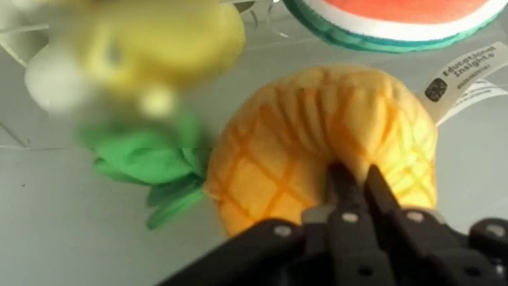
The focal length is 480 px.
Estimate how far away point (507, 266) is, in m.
0.113
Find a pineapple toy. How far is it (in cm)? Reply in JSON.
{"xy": [337, 113], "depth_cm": 16.3}
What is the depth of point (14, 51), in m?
0.273
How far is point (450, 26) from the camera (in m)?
0.244
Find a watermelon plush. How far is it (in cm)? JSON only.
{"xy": [408, 15], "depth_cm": 24.4}
